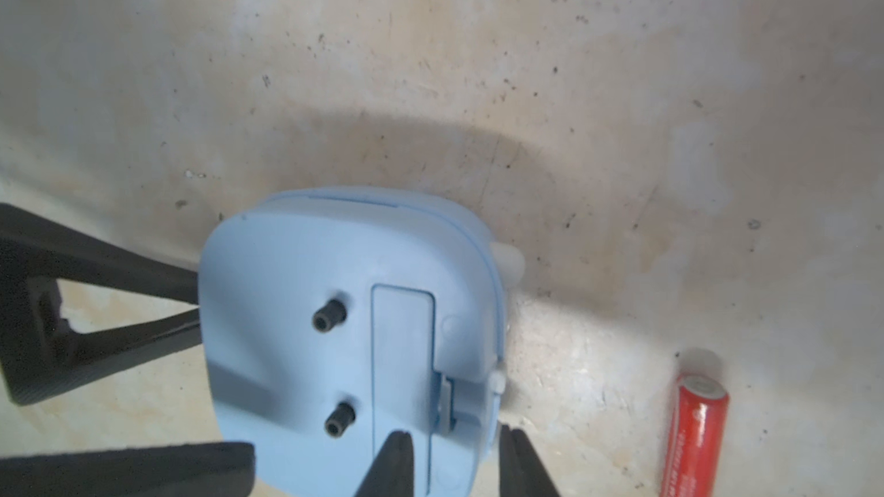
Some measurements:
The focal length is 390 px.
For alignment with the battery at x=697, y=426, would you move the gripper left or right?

right

